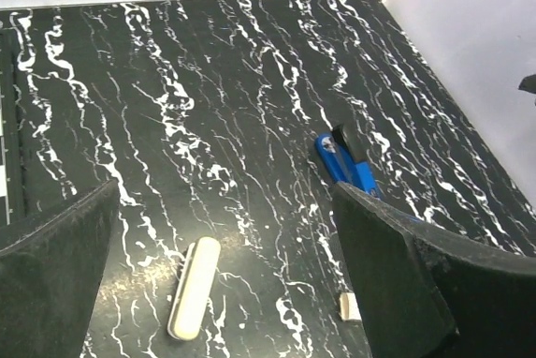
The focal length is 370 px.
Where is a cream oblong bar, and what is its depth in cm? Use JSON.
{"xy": [197, 273], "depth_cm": 38.6}
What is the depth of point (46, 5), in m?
0.54
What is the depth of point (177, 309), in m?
0.38
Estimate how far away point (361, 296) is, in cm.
11.9
